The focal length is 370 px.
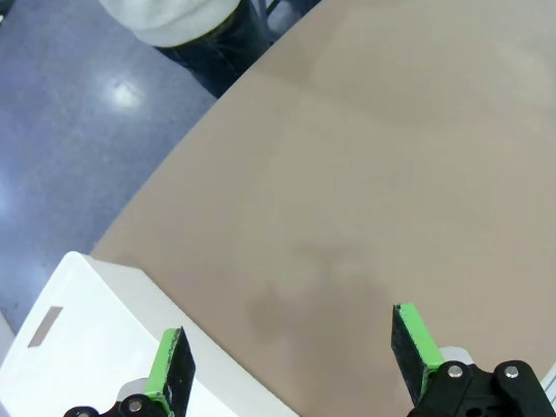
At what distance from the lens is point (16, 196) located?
1715mm

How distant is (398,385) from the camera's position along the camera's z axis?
1.345 feet

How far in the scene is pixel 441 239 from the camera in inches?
17.12

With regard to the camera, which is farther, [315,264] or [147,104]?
[147,104]

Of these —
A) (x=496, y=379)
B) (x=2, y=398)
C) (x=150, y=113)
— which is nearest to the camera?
(x=496, y=379)

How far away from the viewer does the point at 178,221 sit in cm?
49.2

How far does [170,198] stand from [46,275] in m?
1.53

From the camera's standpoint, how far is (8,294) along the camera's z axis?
1630 millimetres

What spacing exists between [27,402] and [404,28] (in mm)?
739

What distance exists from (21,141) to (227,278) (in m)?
1.98

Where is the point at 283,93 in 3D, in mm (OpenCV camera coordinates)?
(8, -159, 501)

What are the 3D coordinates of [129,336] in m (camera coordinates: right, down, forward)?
(-0.202, 0.170, 0.459)

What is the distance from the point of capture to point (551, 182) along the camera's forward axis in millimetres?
422

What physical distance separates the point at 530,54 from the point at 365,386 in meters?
0.55

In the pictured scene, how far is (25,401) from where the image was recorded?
1.175ft

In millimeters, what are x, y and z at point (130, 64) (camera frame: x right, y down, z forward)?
(-748, -738, 1710)

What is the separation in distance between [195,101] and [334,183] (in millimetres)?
1297

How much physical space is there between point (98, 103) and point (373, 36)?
1.62 m

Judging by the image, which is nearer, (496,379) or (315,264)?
(496,379)

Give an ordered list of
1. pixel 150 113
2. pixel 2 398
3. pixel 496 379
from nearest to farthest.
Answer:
pixel 496 379
pixel 2 398
pixel 150 113

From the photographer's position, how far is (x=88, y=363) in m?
0.46

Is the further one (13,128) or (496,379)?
(13,128)

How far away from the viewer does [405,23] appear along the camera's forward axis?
495 mm
